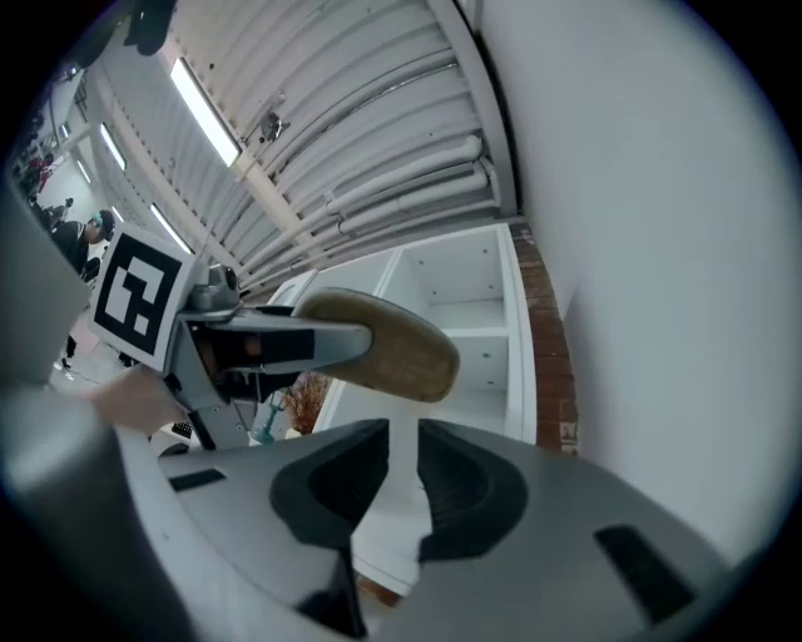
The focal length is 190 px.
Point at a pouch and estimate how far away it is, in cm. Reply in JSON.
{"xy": [389, 342], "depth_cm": 14.3}
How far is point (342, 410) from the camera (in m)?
0.299
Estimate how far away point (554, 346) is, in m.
0.475
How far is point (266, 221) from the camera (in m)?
1.746
